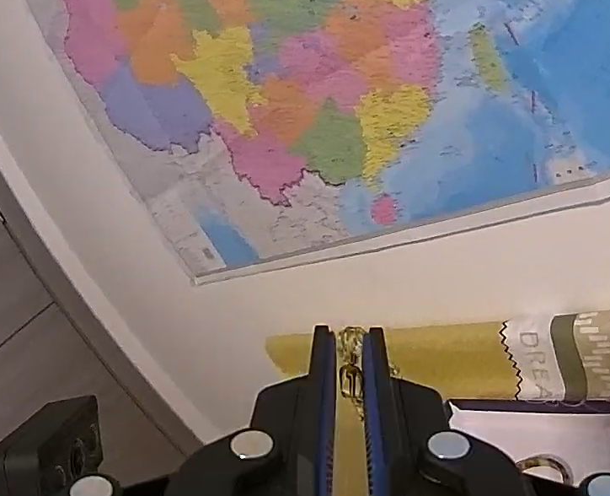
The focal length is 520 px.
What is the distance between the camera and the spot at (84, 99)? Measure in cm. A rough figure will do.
I'd say 79 cm.
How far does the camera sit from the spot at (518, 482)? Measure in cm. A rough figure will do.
Estimated at 7 cm.
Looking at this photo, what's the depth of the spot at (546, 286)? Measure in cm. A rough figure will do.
I'd say 40 cm.
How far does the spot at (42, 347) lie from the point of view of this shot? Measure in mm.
Looks like 1409 mm.
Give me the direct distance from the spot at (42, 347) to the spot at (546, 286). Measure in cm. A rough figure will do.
approx 145 cm
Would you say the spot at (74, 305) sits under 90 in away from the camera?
Yes
